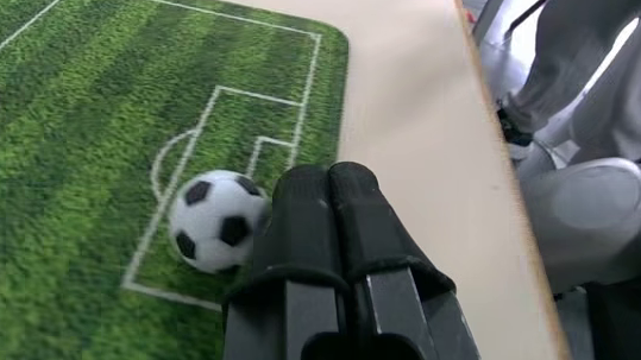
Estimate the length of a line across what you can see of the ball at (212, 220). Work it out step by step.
Real size ≈ 2.3 cm
Opposite edges: (194, 267), (233, 171)
Size in pixels = √((233 - 194)² + (267 - 171)²) = 104 px
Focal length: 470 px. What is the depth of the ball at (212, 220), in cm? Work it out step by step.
Depth = focal length · real size / size in pixels = 470 · 2.3 / 104 = 10.4 cm
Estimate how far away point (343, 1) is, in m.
0.220
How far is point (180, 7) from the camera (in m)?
0.195
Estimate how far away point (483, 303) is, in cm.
11.1
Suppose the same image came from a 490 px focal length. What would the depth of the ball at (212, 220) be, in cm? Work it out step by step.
Depth = focal length · real size / size in pixels = 490 · 2.3 / 104 = 10.8 cm
